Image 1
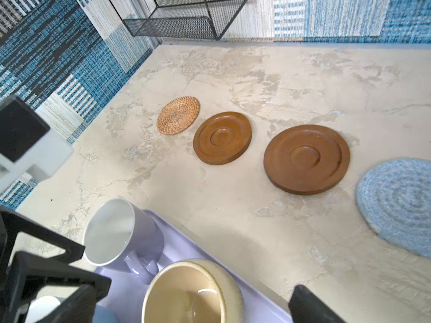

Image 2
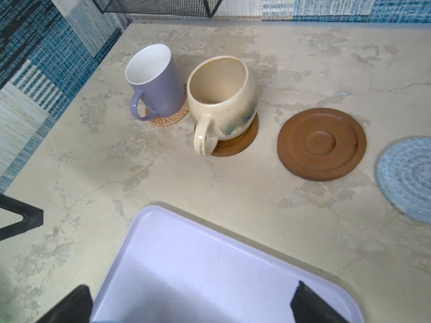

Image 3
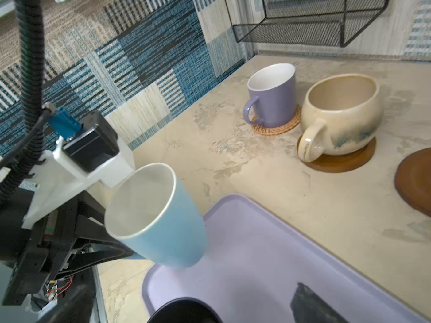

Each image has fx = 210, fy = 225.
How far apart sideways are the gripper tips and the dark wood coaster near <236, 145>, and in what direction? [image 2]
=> 7.4 cm to the right
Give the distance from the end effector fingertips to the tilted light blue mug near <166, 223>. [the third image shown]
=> 9.4 cm
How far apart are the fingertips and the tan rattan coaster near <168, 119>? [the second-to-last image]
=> 35.7 cm
